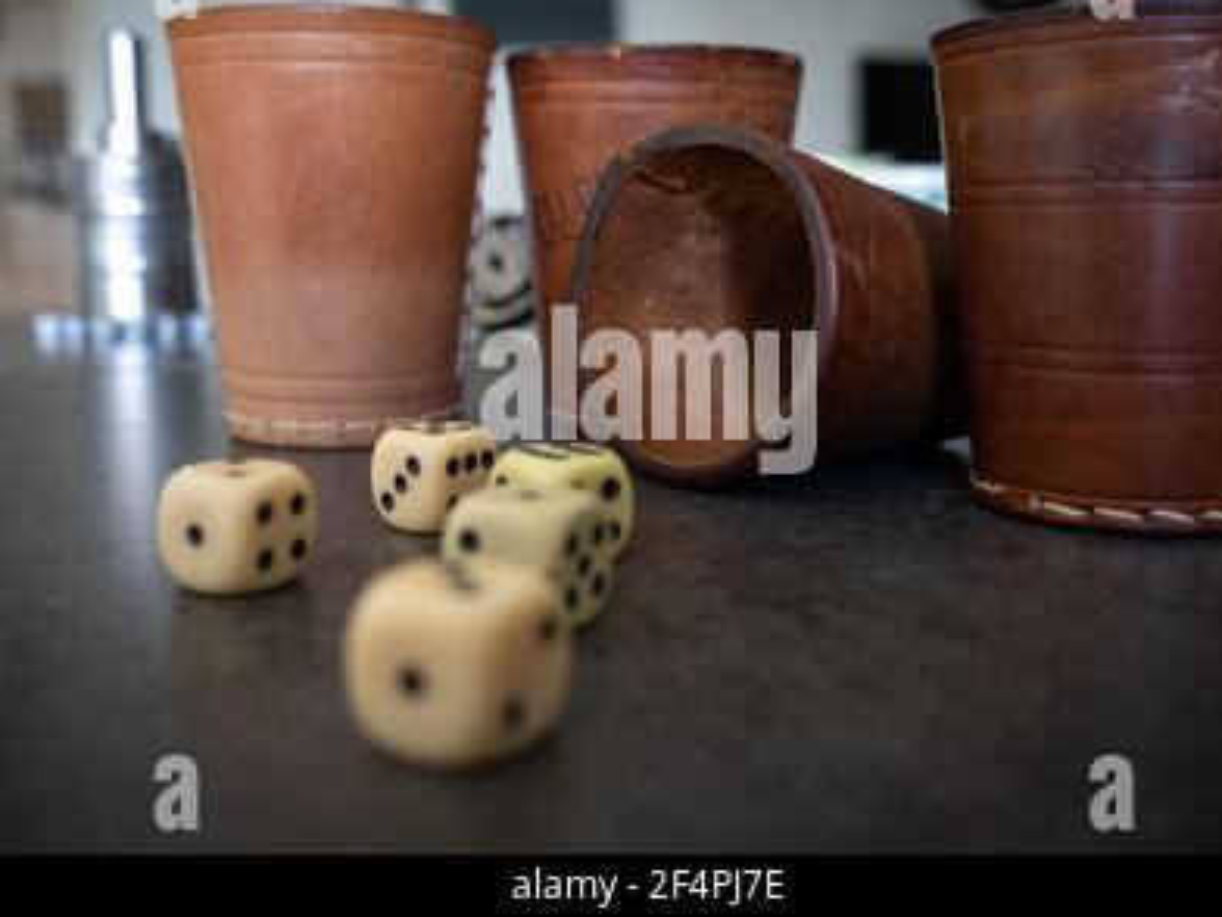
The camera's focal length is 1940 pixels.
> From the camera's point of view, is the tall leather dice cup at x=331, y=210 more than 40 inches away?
no
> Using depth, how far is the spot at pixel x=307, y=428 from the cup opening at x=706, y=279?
3.9 inches
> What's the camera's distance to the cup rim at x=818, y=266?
14.4 inches
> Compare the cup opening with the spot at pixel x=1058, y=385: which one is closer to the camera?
the spot at pixel x=1058, y=385
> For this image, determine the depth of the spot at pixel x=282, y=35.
16.7 inches
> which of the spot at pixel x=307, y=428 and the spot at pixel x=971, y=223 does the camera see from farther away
the spot at pixel x=307, y=428
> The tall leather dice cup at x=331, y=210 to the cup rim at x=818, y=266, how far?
5.0 inches
